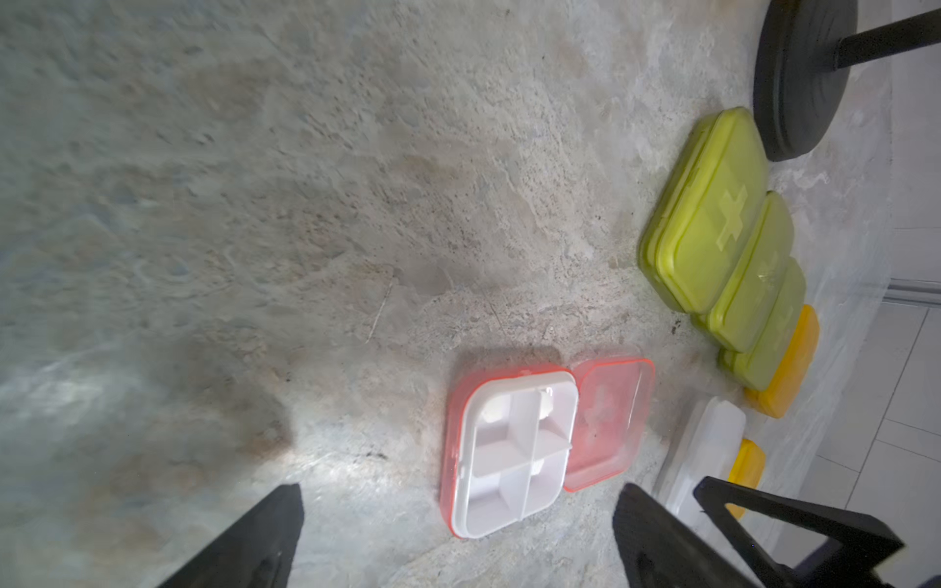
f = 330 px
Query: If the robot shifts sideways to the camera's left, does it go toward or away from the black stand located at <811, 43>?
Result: Away from.
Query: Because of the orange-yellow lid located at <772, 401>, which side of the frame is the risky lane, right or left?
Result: Right.
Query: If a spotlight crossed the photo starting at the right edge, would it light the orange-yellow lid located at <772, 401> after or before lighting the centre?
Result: Before.
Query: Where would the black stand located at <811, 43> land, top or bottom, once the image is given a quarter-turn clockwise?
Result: Bottom.
